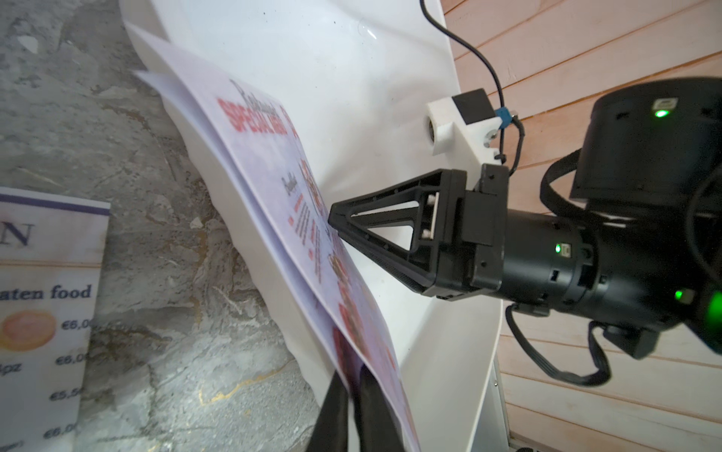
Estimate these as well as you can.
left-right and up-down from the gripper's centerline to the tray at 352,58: 0 centimetres left and 12 centimetres up
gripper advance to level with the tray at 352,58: 21 centimetres
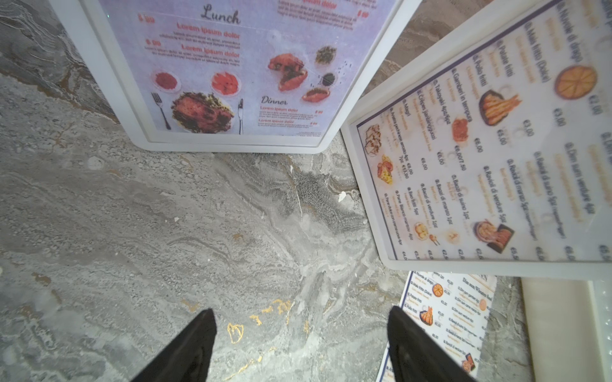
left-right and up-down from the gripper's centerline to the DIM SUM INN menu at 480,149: 13 centimetres right and 5 centimetres up
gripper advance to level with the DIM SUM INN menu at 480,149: 9 centimetres
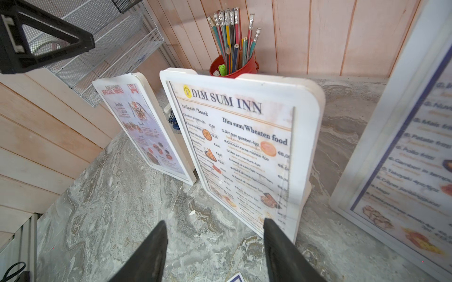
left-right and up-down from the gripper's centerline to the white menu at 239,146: 2 centimetres right and 2 centimetres up
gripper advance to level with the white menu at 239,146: 7 centimetres
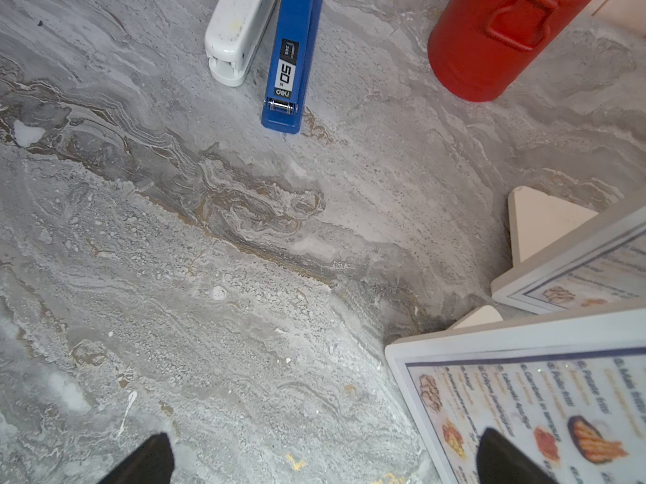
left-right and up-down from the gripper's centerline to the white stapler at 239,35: 6 centimetres left and 13 centimetres up
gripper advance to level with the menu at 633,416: 2 centimetres
